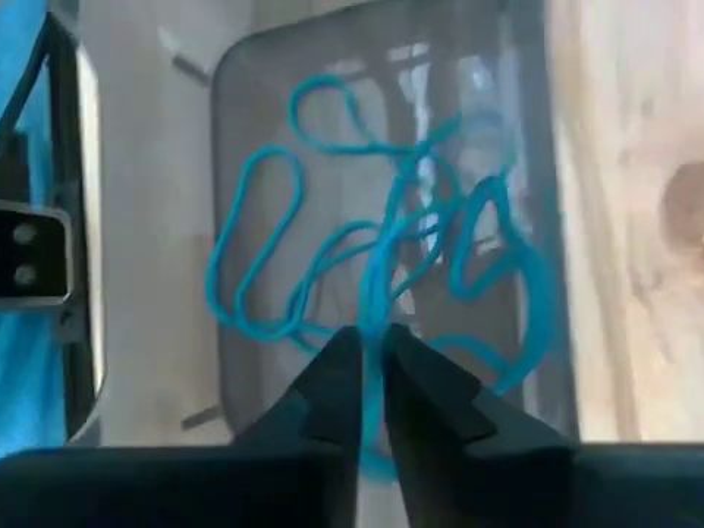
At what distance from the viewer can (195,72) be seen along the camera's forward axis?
19.6cm

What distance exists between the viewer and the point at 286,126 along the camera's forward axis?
7.56 inches

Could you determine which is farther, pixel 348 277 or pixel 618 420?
pixel 348 277

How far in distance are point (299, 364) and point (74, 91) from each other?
0.605ft

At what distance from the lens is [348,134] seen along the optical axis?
0.184 metres

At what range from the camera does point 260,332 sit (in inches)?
7.53

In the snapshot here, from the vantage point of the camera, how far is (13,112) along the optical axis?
0.721 feet

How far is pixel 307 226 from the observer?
187mm

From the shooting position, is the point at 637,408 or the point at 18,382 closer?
the point at 637,408

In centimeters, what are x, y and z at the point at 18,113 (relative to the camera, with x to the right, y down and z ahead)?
(-16.2, -7.3, 22.2)

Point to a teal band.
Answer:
(376, 286)

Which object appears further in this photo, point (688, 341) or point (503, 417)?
point (688, 341)

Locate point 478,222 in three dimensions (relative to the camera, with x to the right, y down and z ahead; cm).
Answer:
(4.4, -1.5, 16.8)

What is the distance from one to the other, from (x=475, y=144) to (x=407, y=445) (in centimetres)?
11.9

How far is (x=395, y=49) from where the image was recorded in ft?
0.588

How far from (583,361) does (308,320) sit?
0.096 metres

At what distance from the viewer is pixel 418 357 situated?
8.5cm

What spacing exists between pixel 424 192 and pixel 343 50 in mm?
66
